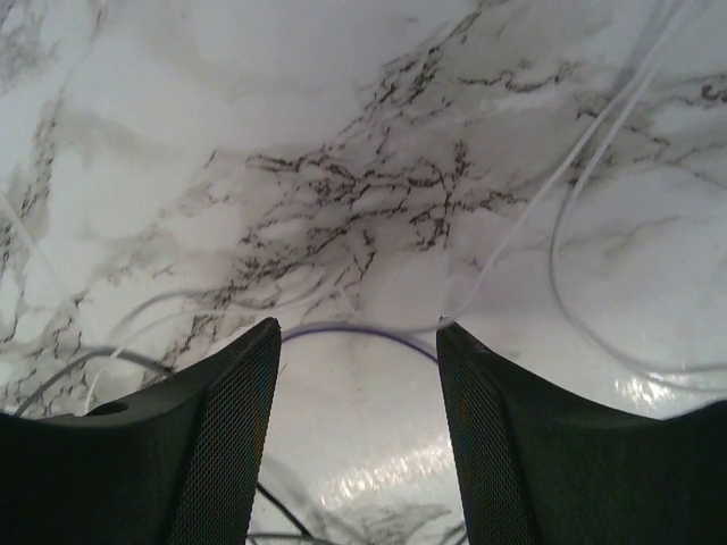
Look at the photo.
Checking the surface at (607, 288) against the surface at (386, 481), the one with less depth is the surface at (607, 288).
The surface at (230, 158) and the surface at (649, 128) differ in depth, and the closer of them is the surface at (649, 128).
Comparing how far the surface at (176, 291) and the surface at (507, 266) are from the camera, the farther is the surface at (176, 291).
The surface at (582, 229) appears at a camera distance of 144mm.
